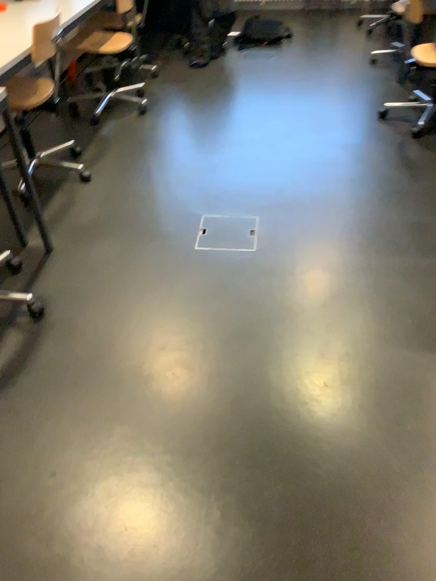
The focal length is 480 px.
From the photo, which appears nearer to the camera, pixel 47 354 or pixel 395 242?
pixel 47 354

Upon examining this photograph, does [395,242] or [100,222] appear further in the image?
[100,222]

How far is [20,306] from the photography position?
1.92m

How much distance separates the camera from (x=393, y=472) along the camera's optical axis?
1381 millimetres

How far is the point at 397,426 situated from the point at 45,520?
1.06m

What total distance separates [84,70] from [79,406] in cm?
319

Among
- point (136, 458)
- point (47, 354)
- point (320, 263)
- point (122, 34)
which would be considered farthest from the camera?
point (122, 34)

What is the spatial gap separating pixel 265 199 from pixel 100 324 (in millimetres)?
1141

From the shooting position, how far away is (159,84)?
4.01 meters

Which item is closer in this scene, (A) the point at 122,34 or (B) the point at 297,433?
(B) the point at 297,433

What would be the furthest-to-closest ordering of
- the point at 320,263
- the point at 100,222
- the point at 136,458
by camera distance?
the point at 100,222 > the point at 320,263 > the point at 136,458

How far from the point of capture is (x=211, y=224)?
93.4 inches

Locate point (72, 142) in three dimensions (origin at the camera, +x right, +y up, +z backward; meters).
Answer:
(-0.93, 0.91, -3.09)

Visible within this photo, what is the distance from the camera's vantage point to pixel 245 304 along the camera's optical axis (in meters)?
1.93

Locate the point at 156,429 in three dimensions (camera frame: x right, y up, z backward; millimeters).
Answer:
(-190, -455, -1517)

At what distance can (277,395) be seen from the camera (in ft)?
5.25

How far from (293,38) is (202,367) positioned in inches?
164

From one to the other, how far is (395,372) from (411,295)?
0.42 m

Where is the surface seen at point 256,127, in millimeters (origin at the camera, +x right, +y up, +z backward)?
(265, 1055, -3234)

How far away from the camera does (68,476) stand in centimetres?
141

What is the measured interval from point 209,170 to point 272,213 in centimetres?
58

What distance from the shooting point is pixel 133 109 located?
11.7ft

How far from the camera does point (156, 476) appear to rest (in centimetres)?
140
